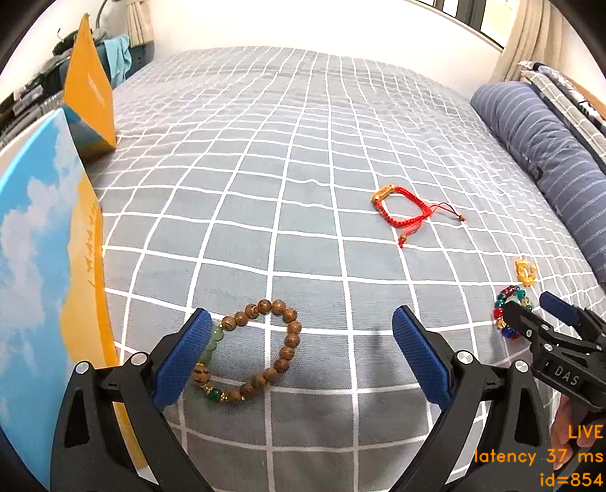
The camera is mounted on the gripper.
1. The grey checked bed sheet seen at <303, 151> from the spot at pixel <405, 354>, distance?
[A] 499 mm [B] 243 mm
[B]
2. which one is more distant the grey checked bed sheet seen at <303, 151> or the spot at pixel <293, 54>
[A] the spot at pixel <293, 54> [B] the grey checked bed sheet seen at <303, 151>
[A]
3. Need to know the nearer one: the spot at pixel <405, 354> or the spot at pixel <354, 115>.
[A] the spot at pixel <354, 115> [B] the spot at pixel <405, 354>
[B]
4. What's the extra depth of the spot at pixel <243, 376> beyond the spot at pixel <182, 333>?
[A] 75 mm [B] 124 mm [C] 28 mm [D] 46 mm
[C]
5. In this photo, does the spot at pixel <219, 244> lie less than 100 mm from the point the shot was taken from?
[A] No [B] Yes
[A]
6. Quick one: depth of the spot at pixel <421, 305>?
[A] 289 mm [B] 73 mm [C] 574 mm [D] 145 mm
[D]
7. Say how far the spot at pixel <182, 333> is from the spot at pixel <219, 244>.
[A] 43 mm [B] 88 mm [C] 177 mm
[B]
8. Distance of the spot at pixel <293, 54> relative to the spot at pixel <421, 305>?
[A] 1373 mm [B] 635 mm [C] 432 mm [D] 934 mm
[D]
